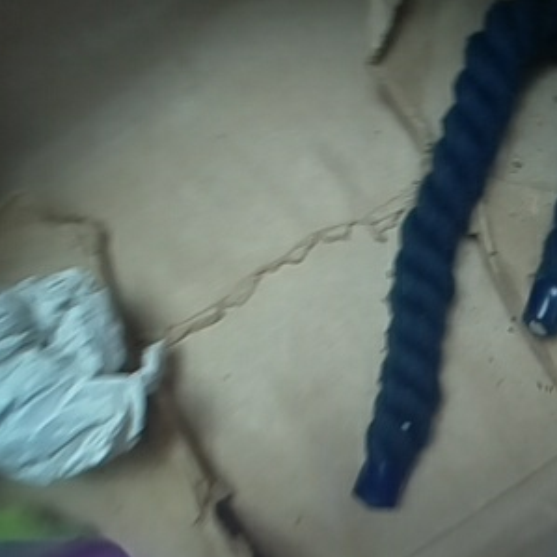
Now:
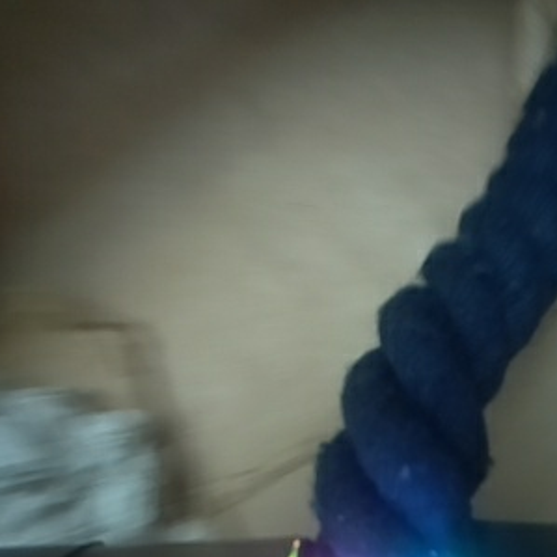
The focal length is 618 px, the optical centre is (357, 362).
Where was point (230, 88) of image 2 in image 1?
[169, 50]
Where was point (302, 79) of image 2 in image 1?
[222, 44]
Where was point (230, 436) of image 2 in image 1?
[167, 301]
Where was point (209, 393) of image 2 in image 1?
[153, 270]
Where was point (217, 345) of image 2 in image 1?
[159, 236]
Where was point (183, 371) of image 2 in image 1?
[134, 254]
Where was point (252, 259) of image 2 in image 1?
[184, 174]
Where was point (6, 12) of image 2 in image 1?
out of view
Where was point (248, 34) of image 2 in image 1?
[182, 12]
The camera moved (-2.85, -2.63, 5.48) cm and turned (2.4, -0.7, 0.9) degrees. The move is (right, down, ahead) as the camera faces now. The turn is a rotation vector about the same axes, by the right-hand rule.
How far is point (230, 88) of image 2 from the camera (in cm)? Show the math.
Match in image 1: (169, 50)
Lens distortion: too large to triangulate
Depth by eye ≈ 13.1 cm
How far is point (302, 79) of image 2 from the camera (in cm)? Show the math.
Match in image 1: (222, 44)
Lens distortion: too large to triangulate
Depth by eye ≈ 13.3 cm
